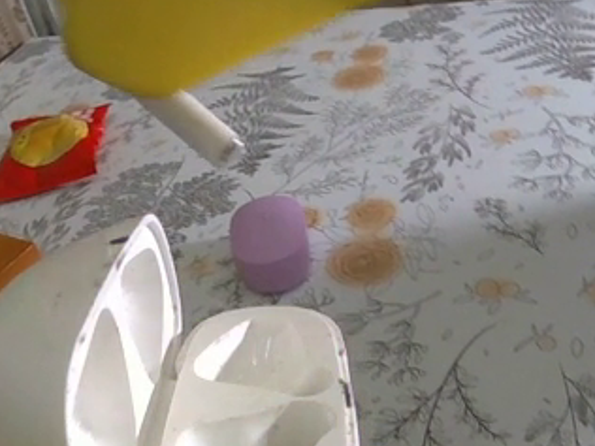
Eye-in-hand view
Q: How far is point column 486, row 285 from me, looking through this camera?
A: Around 35.8 cm
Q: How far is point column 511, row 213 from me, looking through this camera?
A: Around 39.7 cm
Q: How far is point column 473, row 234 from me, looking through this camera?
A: Around 38.9 cm
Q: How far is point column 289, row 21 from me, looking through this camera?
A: Around 8.1 cm
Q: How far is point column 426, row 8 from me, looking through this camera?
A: Around 64.0 cm
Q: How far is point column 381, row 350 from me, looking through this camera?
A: Around 33.5 cm
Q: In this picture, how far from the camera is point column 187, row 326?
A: Around 37.1 cm
